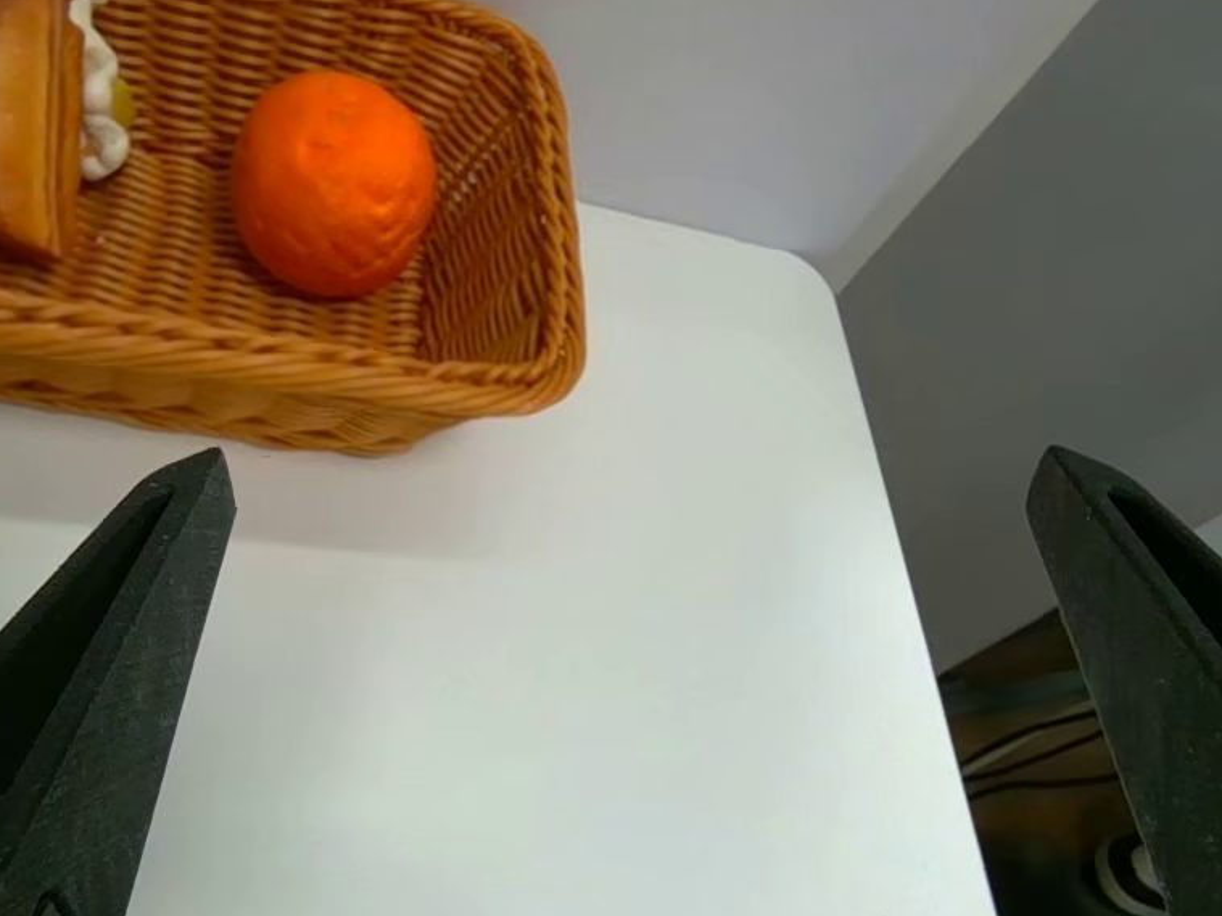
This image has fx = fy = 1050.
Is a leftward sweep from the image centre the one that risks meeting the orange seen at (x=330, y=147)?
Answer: yes
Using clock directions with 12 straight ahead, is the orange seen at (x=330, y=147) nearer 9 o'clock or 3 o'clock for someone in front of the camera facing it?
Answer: 3 o'clock
